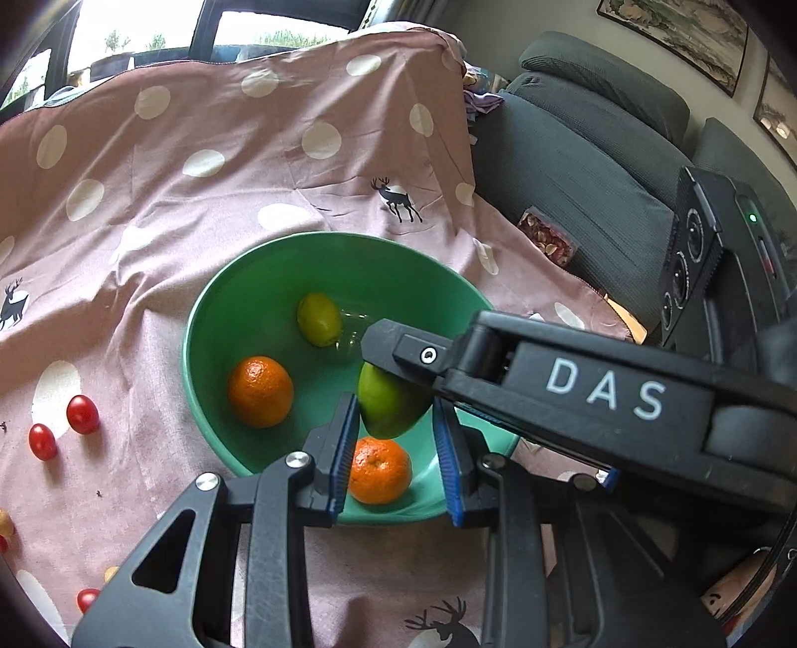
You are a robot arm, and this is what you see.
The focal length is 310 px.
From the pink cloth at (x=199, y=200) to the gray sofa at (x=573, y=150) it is 75.6cm.
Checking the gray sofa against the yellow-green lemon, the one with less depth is the yellow-green lemon.
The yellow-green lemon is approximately 3.5cm in width.
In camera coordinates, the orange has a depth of 16.1cm.
